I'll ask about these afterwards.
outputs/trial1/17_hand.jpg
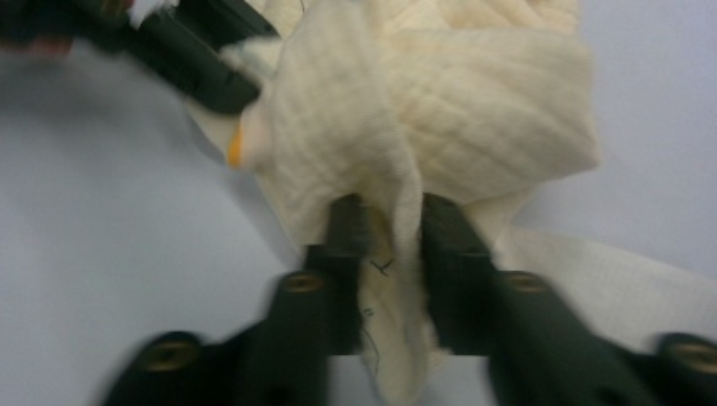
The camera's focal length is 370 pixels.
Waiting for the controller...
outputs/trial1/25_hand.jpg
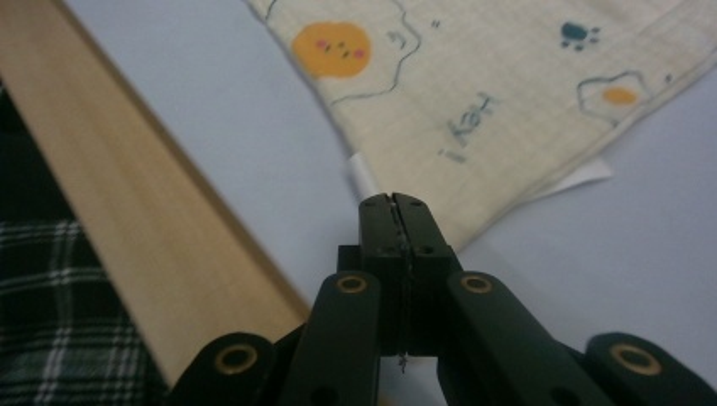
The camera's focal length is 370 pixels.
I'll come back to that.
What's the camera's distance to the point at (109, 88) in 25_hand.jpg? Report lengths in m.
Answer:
About 0.184 metres
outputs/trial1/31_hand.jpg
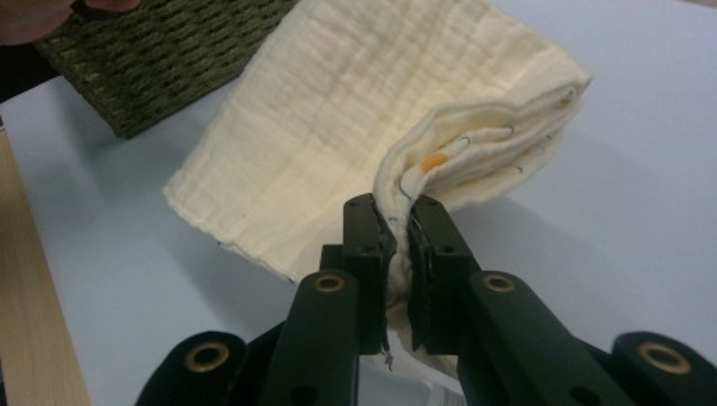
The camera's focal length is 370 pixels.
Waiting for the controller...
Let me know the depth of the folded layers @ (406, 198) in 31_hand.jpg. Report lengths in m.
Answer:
About 0.100 metres
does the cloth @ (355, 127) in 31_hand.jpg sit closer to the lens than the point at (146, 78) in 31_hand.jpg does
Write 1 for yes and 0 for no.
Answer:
1
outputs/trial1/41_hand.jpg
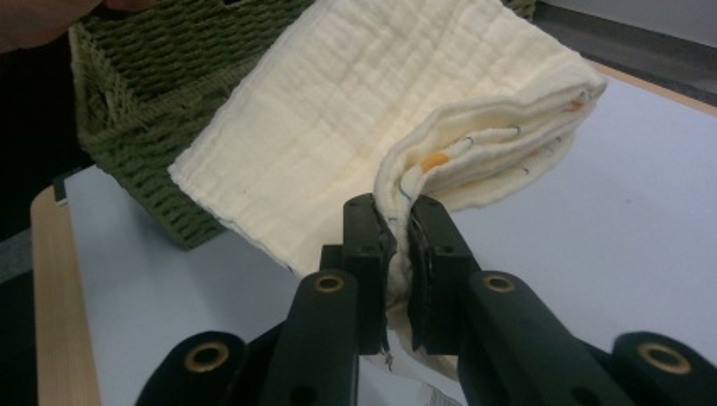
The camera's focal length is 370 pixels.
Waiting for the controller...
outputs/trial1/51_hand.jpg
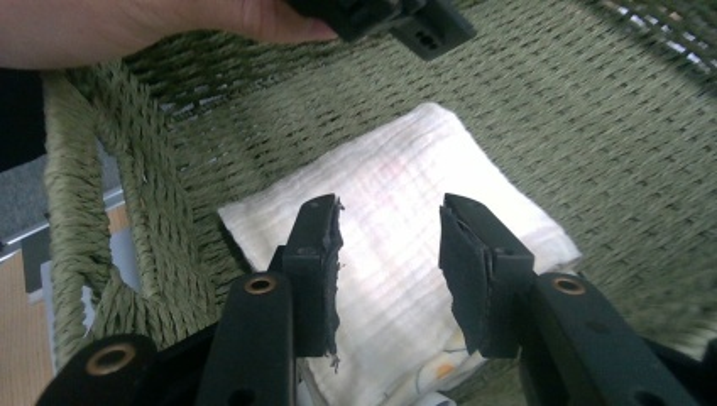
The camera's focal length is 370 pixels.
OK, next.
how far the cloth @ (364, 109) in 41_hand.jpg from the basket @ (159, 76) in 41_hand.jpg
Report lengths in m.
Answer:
About 0.380 metres
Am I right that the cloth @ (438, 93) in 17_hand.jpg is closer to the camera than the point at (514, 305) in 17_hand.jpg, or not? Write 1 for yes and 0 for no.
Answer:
0
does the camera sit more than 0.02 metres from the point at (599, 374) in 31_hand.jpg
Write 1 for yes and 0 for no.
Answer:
1
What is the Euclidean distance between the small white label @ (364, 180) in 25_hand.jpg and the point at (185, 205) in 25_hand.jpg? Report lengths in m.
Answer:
About 0.077 metres
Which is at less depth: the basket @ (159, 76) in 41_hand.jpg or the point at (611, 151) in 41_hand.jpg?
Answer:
The point at (611, 151) in 41_hand.jpg
